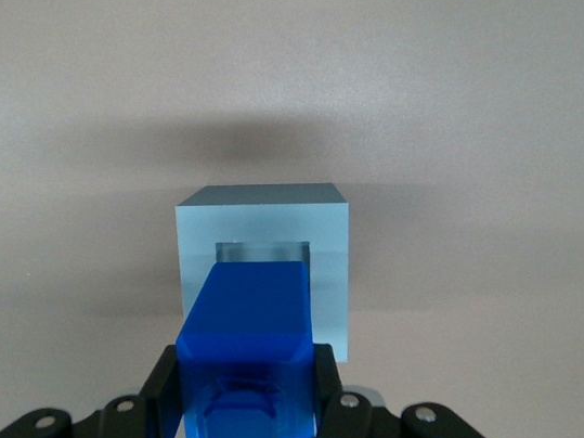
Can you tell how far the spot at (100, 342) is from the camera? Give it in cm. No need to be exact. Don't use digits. Thirty-two centimetres.
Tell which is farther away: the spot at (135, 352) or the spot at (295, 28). The spot at (135, 352).
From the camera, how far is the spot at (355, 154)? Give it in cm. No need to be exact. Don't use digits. Twenty-nine centimetres.
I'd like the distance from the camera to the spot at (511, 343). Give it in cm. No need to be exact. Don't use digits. Thirty-two centimetres.
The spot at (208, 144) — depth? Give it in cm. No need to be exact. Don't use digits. Twenty-nine centimetres.
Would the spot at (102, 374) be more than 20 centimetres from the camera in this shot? Yes.
